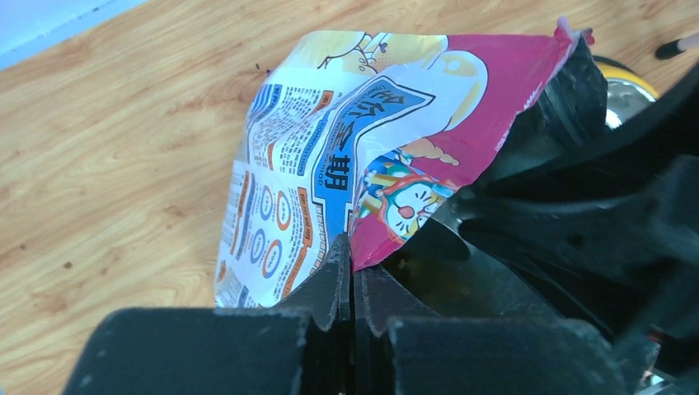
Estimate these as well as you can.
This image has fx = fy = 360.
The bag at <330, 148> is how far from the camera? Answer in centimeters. 17.0 centimeters
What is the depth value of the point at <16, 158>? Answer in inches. 16.6 inches
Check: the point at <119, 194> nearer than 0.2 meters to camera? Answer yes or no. no
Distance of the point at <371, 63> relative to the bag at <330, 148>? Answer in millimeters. 72 millimeters
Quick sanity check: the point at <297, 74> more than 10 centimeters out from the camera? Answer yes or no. yes
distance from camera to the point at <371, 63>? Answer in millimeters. 209 millimeters
